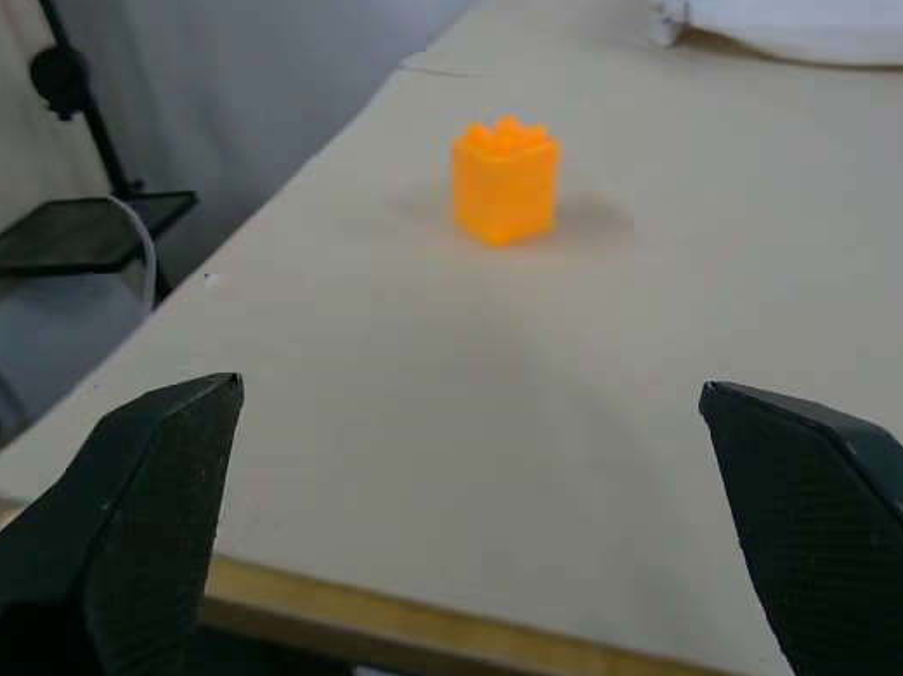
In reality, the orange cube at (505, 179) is 5 centimetres wide.
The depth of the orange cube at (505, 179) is 29 centimetres.
